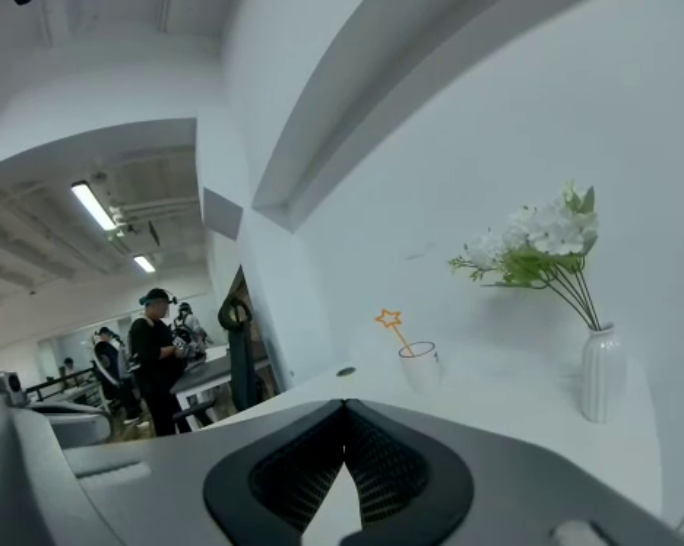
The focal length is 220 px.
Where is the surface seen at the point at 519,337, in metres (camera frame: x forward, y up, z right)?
(0.322, -0.111, 0.320)

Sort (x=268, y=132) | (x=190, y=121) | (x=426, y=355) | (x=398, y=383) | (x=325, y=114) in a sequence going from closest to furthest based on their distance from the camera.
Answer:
(x=426, y=355), (x=398, y=383), (x=325, y=114), (x=268, y=132), (x=190, y=121)

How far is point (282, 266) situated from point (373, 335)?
0.491 m

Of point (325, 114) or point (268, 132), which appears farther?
point (268, 132)

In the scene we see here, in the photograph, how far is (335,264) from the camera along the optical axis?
759mm

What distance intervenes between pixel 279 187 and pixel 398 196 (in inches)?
21.02

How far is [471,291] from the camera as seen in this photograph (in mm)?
392

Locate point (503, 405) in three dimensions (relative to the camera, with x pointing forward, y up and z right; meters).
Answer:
(0.271, -0.209, 0.263)

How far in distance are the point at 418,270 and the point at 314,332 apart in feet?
1.911

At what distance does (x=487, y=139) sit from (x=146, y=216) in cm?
412.7

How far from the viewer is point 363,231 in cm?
61.5

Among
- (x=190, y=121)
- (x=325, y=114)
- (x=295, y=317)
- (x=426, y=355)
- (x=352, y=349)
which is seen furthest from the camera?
(x=190, y=121)

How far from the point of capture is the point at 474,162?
34.3cm

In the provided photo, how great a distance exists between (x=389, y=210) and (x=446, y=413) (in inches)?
17.65

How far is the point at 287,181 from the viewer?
819mm

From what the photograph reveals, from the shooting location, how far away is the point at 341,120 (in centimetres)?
57.9

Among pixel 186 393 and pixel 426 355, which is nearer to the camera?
pixel 426 355

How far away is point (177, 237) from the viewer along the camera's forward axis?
3.939m

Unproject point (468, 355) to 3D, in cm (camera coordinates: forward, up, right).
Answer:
(41.1, -17.2, 27.0)

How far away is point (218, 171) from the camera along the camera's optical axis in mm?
884

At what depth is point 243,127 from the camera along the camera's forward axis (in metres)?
0.832

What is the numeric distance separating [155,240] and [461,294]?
15.041 feet
